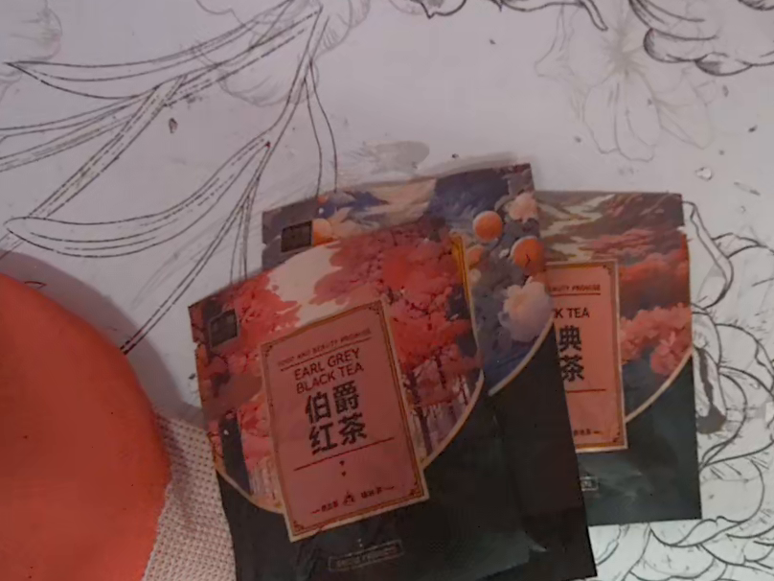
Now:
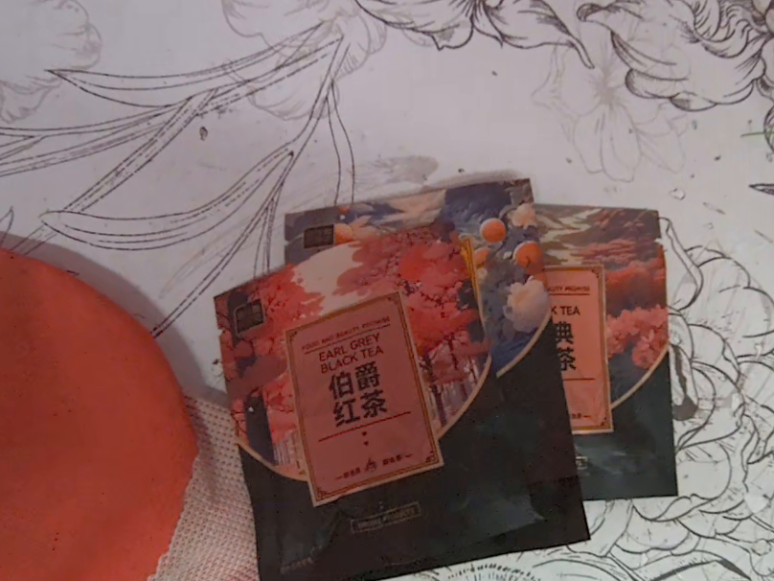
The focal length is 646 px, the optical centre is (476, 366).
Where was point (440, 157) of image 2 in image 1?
[431, 142]
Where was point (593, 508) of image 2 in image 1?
[604, 534]
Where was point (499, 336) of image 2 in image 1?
[494, 347]
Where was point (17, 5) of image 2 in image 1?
out of view
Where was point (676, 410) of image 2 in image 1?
[701, 422]
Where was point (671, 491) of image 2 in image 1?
[694, 513]
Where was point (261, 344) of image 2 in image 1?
[236, 360]
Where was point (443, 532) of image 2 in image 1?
[429, 572]
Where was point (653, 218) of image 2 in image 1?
[676, 202]
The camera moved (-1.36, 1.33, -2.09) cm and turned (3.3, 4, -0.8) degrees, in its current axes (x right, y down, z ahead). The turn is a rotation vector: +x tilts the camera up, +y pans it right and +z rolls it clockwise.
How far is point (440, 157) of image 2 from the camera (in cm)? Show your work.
Match in image 1: (431, 142)
Lens distortion: small, but non-square pixels can throw off triangulation
Depth by eye ≈ 21.3 cm
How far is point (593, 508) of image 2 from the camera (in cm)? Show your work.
Match in image 1: (604, 534)
Lens distortion: small, but non-square pixels can throw off triangulation
Depth by eye ≈ 20.4 cm
